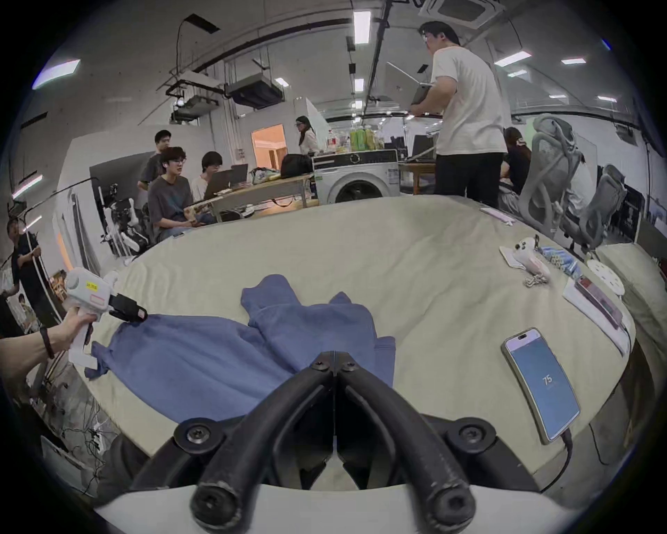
> Which is further off, the point at [271, 266] or the point at [337, 160]?
the point at [337, 160]
> how far away is the point at [293, 189] from the camera in this shot
4.3 feet
> Quick one: the point at [254, 160] nearer the lens than the point at [395, 357]? True or false?
false
> Which is the closer of the two, the point at [390, 380] or the point at [339, 136]?
the point at [390, 380]
> what is distance between the point at [395, 357] and the point at [337, 160]
4.2 feet
